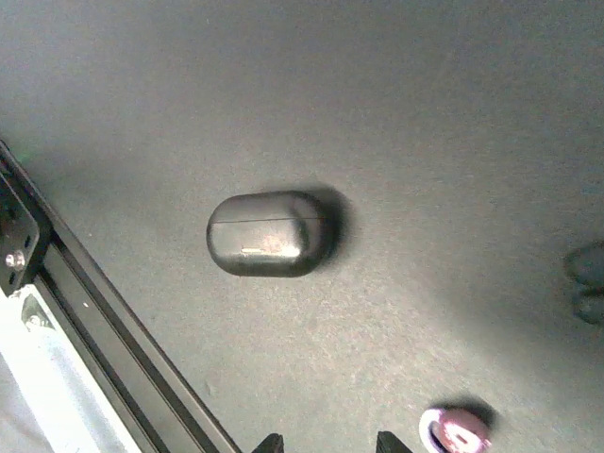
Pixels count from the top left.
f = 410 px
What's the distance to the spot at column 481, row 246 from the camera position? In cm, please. approx. 15.6 cm
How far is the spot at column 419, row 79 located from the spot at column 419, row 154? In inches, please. approx. 1.3 in
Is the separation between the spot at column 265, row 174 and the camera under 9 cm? no
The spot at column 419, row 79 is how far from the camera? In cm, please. approx. 17.2 cm
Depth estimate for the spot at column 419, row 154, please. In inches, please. approx. 6.7 in
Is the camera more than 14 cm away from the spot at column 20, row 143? yes
